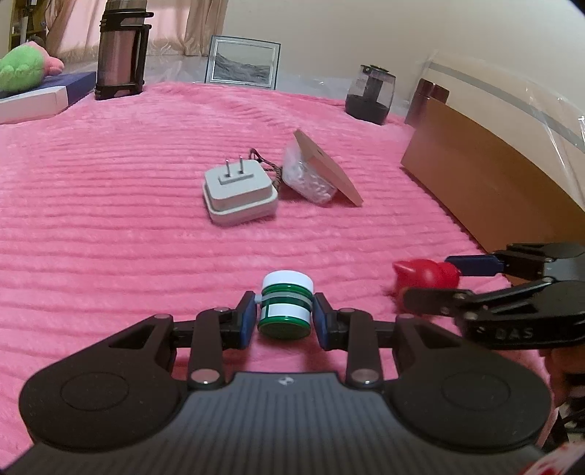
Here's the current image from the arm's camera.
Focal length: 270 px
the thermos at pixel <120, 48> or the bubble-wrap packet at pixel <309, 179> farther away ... thermos
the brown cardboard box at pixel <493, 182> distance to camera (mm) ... 262
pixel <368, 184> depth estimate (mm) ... 350
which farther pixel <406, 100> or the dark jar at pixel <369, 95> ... pixel <406, 100>
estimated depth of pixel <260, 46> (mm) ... 696
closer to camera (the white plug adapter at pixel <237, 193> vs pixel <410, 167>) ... white plug adapter at pixel <237, 193>
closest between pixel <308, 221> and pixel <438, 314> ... pixel <438, 314>
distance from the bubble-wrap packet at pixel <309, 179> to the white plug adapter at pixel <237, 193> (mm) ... 82
